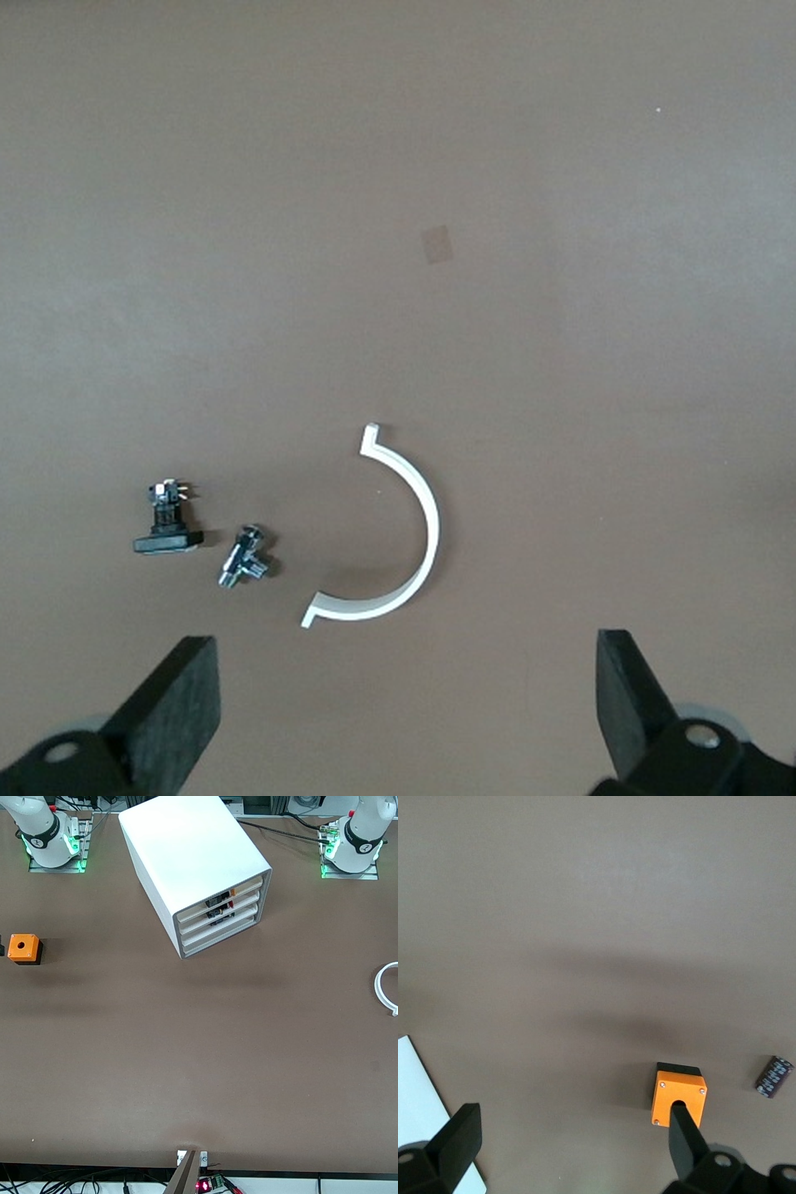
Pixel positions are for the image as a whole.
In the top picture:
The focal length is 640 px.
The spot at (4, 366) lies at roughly 0.63 meters from the camera.
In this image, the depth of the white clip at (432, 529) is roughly 0.57 meters.
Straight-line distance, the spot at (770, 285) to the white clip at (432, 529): 0.36 meters.
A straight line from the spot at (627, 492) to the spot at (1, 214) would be 0.62 meters long.
